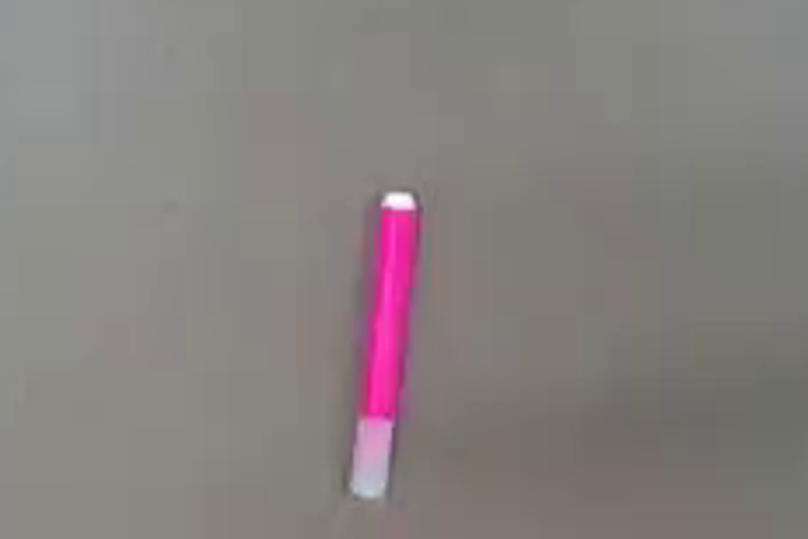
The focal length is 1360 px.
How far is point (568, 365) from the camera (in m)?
0.59
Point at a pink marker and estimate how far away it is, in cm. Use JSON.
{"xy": [404, 215], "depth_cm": 56.7}
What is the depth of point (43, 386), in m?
0.59
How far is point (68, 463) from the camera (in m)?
0.60
